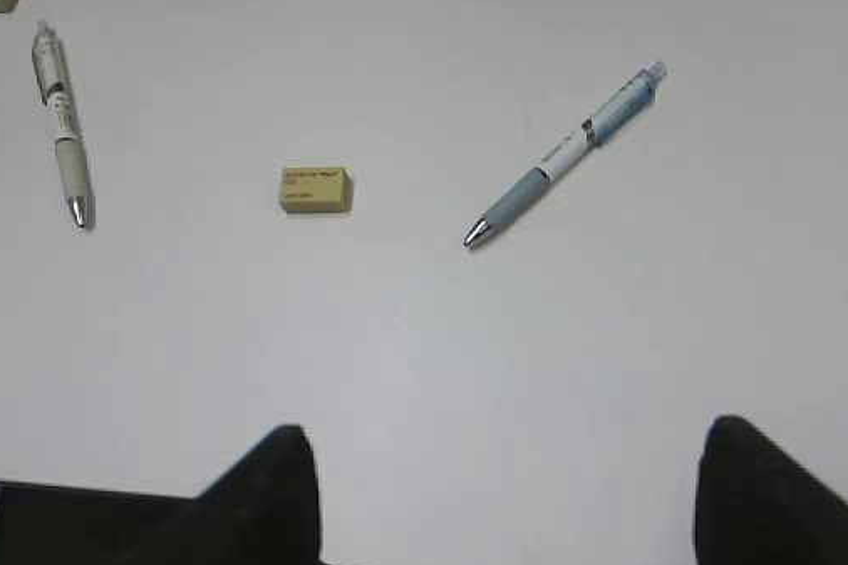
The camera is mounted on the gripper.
> Which direction in the camera image, right or left, would you advise sending the gripper so it ends up nearer the eraser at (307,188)?
left
> To back off from the eraser, should the gripper head left or right in the camera's view?
right
